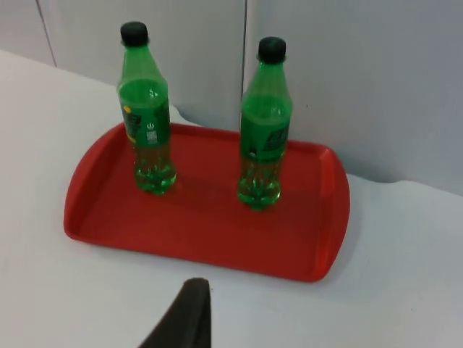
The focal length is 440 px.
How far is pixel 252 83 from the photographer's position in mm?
518

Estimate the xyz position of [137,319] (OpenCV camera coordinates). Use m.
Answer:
(-0.107, 0.153, 0.511)

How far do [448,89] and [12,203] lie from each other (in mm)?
607

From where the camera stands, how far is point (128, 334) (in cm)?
49.8

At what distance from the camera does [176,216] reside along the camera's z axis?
61.9 cm

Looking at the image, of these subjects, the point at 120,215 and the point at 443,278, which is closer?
the point at 443,278

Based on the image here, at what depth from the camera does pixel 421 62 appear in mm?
557

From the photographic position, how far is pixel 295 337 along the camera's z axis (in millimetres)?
501

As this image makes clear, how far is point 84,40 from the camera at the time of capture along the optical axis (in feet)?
2.620

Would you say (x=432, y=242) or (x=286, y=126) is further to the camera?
(x=432, y=242)

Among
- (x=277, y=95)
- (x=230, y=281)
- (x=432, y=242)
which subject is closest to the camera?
(x=277, y=95)

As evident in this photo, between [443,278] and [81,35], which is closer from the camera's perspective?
[443,278]

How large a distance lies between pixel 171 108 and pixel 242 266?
1.202 ft

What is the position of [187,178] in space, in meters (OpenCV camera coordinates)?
(-0.067, -0.012, 0.674)

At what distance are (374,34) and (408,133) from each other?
0.511 feet

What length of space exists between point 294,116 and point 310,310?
312 mm

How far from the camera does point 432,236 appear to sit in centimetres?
61.0

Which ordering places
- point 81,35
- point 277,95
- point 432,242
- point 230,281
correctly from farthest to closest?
point 81,35 → point 432,242 → point 230,281 → point 277,95

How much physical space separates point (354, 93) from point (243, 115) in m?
0.190

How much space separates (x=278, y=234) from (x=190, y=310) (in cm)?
51.5

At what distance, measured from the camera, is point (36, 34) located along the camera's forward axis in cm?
84.5

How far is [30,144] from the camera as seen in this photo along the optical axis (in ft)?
2.370

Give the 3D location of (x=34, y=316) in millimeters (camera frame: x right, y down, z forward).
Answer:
(-224, 149, 511)
